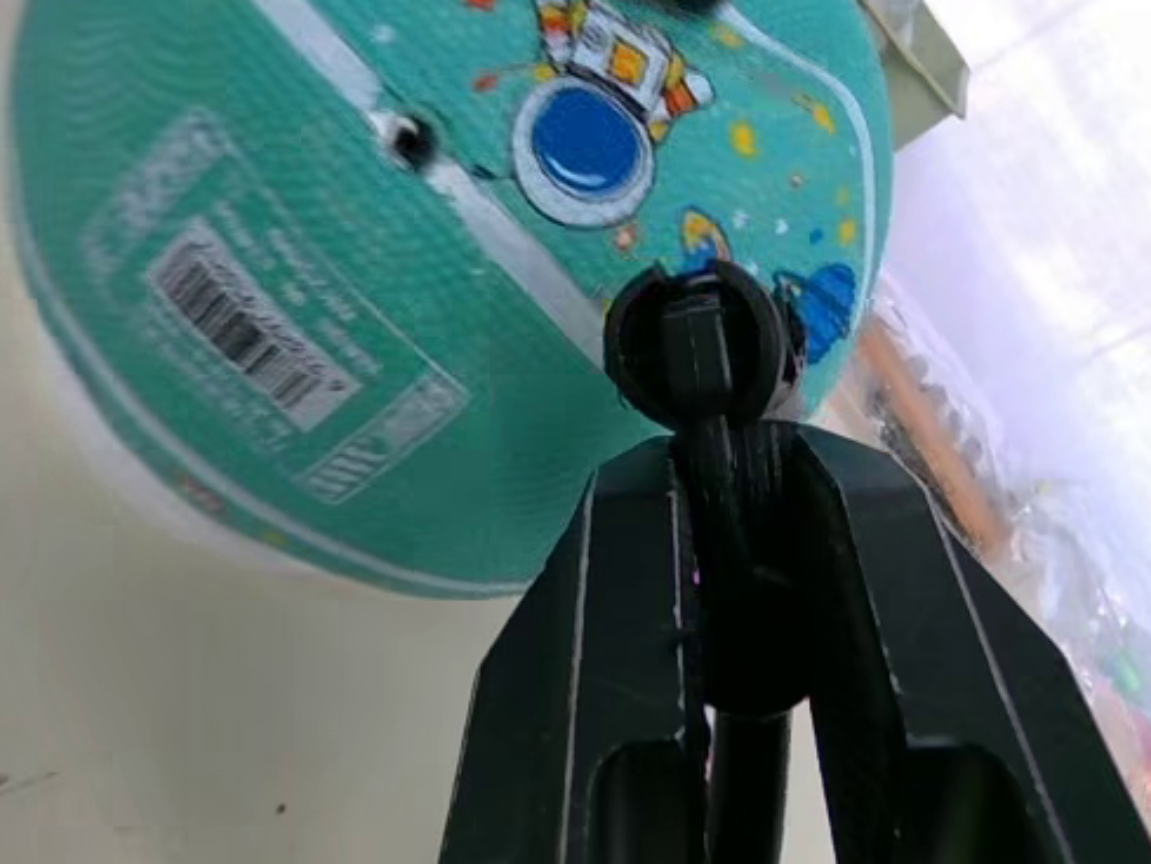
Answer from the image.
the barcode sticker at (x=198, y=276) end-to-end length: 3.1 centimeters
